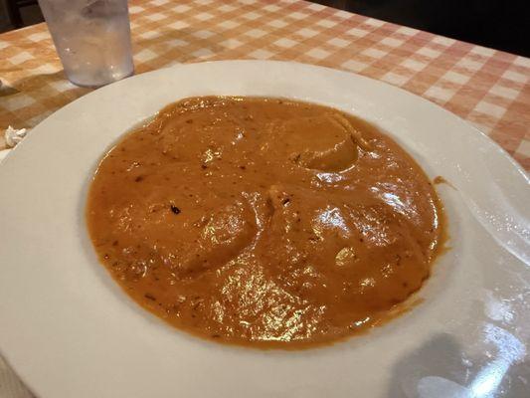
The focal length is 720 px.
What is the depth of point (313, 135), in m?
0.434
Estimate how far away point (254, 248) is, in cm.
36.7
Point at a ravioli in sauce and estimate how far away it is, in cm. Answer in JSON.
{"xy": [263, 222], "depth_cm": 38.0}
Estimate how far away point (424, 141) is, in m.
0.441
